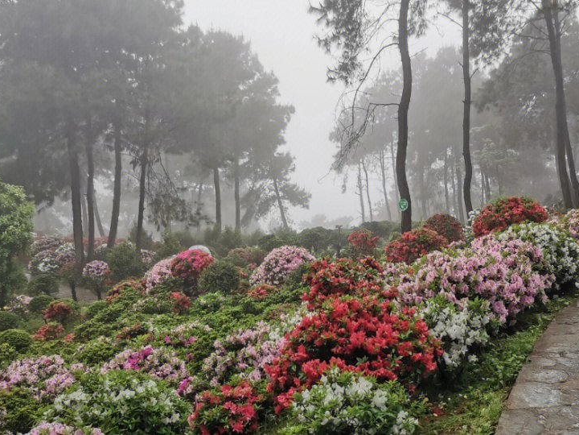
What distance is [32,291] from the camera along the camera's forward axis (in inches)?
629

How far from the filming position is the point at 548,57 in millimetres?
26553

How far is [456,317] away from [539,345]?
3.27ft

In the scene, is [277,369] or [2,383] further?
[2,383]

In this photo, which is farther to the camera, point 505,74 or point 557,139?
point 505,74

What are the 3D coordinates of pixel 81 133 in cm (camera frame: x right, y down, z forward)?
(-1000, -408, 2156)

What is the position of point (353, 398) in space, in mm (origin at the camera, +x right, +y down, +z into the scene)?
(467, 1300, 3049)

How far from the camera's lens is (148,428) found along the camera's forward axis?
403 centimetres

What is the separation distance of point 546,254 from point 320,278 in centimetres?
335

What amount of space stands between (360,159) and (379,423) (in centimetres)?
4123

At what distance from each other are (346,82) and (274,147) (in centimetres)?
1977

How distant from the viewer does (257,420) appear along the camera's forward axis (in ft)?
13.0

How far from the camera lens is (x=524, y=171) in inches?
1388

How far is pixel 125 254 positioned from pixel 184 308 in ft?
32.1

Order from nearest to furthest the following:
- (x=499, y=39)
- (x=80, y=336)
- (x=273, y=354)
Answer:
(x=273, y=354) < (x=80, y=336) < (x=499, y=39)

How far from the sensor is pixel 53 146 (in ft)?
69.9

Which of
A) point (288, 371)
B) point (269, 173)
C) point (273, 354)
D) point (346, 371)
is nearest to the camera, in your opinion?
point (346, 371)

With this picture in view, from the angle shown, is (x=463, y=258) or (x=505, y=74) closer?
(x=463, y=258)

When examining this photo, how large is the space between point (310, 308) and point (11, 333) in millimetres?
5963

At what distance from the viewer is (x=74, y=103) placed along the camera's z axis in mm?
19357

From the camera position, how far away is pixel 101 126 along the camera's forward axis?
21.4 metres

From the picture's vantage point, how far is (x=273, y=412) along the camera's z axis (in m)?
4.26

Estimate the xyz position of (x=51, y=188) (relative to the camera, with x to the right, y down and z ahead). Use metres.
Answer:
(-11.49, -1.43, 21.77)
